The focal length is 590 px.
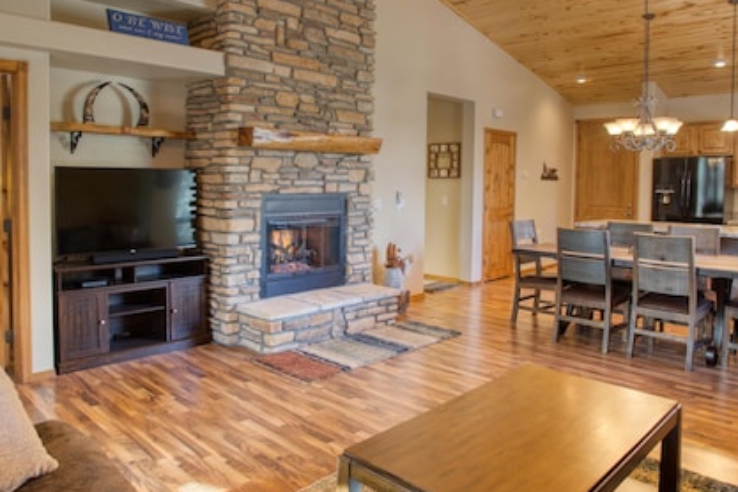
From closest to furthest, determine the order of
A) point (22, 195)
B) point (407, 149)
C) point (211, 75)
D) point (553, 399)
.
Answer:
point (553, 399)
point (22, 195)
point (211, 75)
point (407, 149)

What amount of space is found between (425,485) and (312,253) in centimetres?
394

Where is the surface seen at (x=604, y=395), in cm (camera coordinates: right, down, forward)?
(98, 62, 256)

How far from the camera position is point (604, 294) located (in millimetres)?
4923

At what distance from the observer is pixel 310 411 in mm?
3525

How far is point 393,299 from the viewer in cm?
557

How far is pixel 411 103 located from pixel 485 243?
2.38 m

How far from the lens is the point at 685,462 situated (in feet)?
9.99

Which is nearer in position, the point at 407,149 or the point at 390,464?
the point at 390,464

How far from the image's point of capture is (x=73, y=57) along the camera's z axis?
3924mm

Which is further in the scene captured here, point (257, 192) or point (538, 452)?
point (257, 192)

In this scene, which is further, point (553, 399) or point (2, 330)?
point (2, 330)

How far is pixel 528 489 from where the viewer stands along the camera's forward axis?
178cm

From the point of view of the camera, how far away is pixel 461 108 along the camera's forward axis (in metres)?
7.98

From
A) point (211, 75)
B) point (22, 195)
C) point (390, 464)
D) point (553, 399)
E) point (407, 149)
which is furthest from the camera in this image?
point (407, 149)

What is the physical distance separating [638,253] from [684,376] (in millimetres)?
906

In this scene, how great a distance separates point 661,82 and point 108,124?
23.6 feet

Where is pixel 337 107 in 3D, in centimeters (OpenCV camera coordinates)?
(-31, -131, 544)

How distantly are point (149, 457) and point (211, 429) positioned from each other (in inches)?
16.0

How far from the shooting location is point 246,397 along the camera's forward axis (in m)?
3.72

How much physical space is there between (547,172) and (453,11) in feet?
10.7

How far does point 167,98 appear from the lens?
5.00m

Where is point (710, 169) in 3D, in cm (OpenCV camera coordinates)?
(452, -104, 801)
